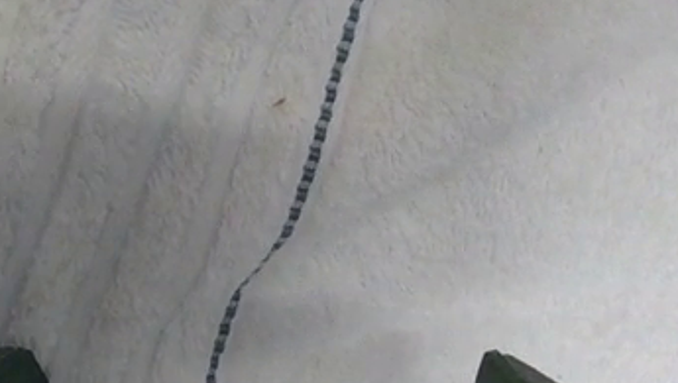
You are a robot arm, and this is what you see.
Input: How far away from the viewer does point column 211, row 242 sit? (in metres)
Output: About 0.157 metres.
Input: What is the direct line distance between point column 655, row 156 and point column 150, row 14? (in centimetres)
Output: About 12.3 centimetres.
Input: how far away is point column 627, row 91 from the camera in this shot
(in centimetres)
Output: About 19.1 centimetres.
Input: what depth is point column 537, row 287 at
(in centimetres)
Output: About 19.8 centimetres.
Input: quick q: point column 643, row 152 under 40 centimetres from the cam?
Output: Yes.
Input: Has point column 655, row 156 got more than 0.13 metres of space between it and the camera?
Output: Yes.
